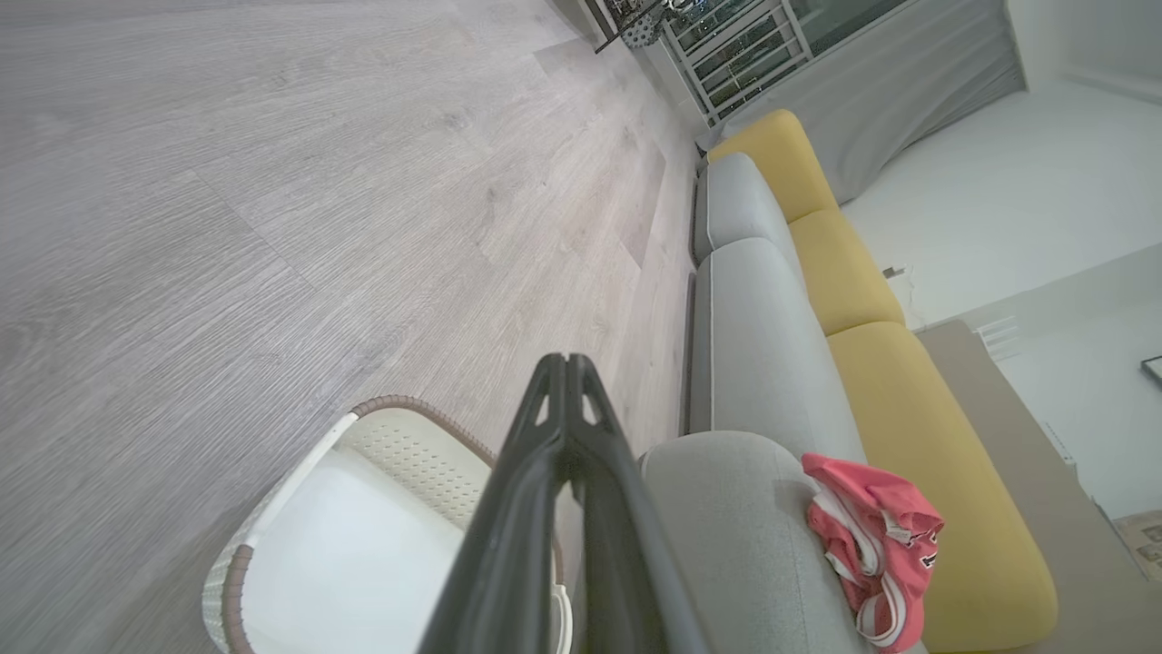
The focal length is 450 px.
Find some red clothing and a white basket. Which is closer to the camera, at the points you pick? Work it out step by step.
Red clothing: at (877, 523), depth ~ 55.4 cm
White basket: at (357, 525), depth ~ 42.8 cm
Comparison: 42.8 < 55.4
Answer: white basket
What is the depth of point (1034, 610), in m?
0.95
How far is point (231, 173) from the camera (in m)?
0.52
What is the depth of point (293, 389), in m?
0.48
